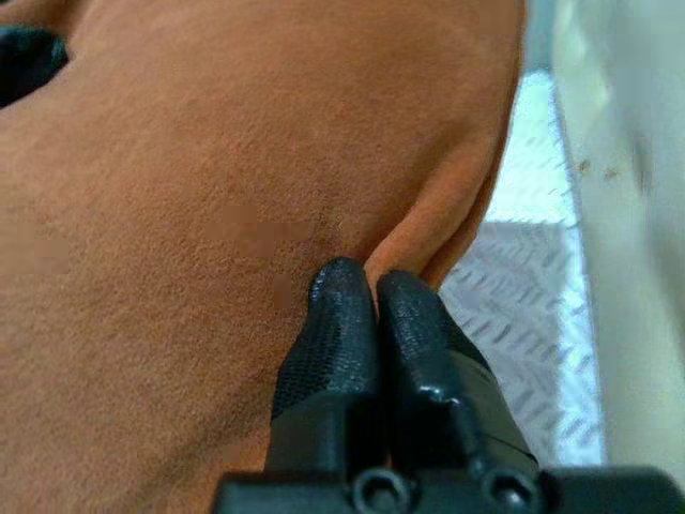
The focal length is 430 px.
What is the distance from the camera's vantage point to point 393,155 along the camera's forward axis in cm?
10.9

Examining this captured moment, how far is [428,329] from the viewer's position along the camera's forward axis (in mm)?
70

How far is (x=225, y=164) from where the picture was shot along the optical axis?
0.317 feet

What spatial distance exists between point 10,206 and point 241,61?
0.062 metres

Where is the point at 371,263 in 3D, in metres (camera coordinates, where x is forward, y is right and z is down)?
(0.101, 0.007, 0.003)

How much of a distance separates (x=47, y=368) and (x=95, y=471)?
0.069 feet

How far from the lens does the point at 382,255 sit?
0.102 meters

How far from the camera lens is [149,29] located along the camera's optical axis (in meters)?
0.122

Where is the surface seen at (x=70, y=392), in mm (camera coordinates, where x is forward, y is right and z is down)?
(81, -51, 26)

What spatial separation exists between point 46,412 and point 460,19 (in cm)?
14.0

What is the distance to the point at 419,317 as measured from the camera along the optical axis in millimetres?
72

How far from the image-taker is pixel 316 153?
103 mm

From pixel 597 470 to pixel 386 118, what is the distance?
8.6cm

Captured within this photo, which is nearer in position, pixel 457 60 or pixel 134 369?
pixel 134 369

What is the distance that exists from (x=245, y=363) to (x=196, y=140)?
1.99 inches

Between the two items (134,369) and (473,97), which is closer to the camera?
(134,369)

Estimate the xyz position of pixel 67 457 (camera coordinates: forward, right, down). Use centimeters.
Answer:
(7.8, -5.0, 3.7)

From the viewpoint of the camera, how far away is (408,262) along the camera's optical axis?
0.104m

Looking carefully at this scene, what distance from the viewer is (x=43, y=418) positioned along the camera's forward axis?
79 millimetres

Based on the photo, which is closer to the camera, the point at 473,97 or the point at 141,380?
the point at 141,380

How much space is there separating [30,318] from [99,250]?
0.69 inches
